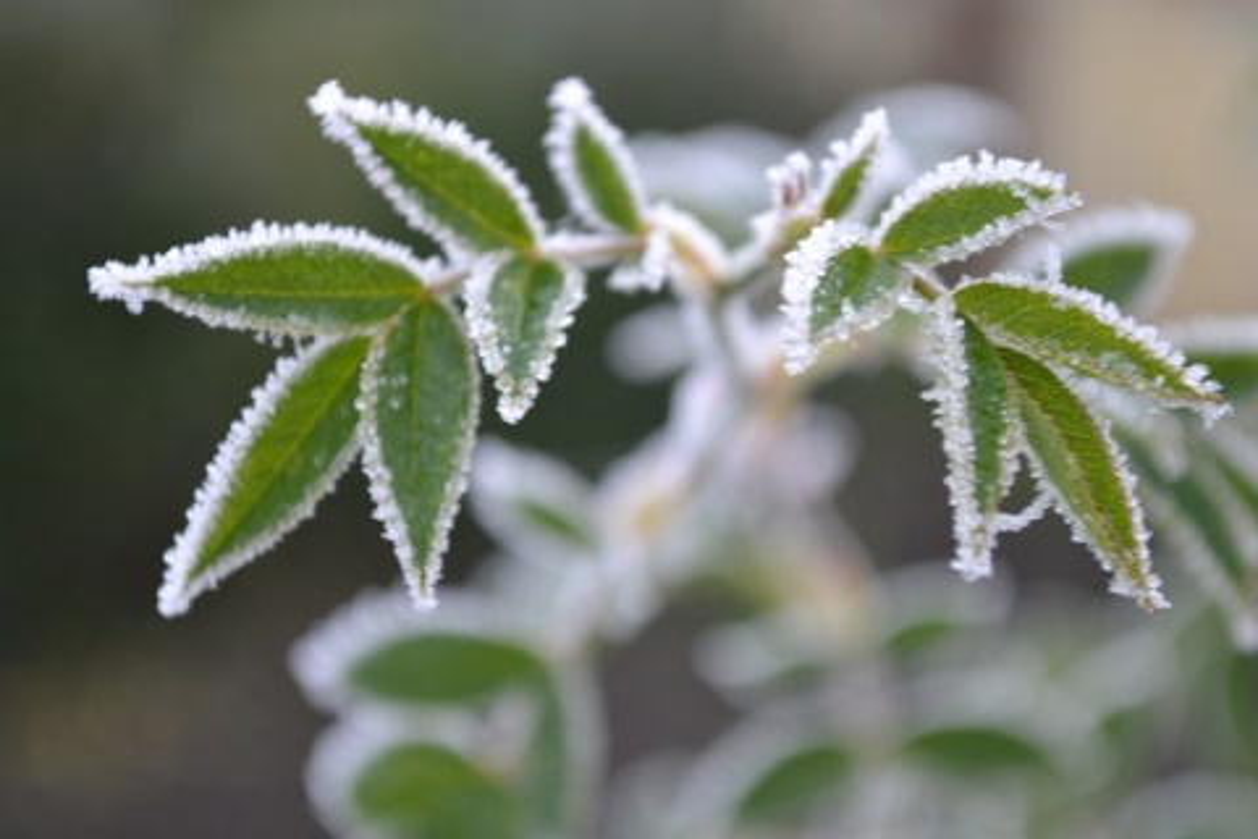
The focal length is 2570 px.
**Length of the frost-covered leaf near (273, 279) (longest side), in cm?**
Approx. 2.7 centimetres.

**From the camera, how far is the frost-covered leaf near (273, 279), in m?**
Approx. 0.202 metres.

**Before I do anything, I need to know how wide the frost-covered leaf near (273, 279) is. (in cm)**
Approx. 0.8 centimetres.

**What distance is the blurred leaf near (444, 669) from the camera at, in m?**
Approx. 0.296 metres.

